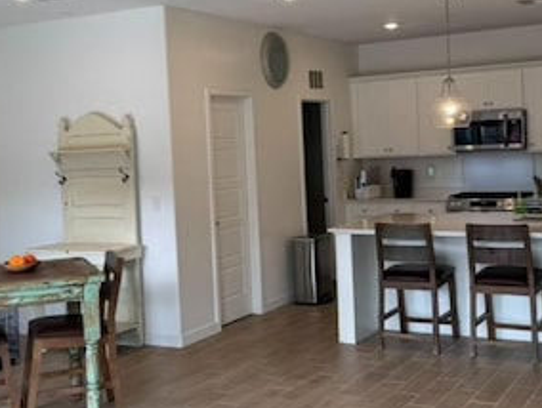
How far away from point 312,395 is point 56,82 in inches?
137

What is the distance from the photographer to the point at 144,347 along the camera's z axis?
6.42 metres

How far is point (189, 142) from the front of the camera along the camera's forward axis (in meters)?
6.45

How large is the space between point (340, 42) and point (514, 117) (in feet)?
6.74

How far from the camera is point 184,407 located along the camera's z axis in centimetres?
488

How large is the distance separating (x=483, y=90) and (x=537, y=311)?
324cm

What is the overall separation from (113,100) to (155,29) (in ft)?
2.27

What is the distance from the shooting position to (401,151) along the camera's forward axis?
29.0 feet

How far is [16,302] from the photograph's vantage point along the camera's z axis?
14.1ft

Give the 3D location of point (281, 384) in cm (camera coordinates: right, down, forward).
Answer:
(6, 115, 526)

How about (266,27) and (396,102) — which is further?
(396,102)

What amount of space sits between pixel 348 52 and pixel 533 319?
14.8 feet

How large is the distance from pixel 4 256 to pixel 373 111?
4.20 metres

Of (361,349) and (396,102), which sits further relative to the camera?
(396,102)

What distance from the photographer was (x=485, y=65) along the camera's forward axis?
27.5 feet

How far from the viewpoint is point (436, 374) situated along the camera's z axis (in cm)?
534

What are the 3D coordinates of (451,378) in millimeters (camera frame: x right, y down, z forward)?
(1144, 1104, 5246)

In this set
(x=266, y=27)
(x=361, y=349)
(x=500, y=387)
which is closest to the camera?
(x=500, y=387)

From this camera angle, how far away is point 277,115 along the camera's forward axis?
765 centimetres

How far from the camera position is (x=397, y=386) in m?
5.12

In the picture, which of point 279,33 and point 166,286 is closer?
point 166,286

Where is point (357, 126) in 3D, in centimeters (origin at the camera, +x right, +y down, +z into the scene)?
(97, -87, 907)

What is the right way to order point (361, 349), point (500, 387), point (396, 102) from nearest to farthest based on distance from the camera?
1. point (500, 387)
2. point (361, 349)
3. point (396, 102)
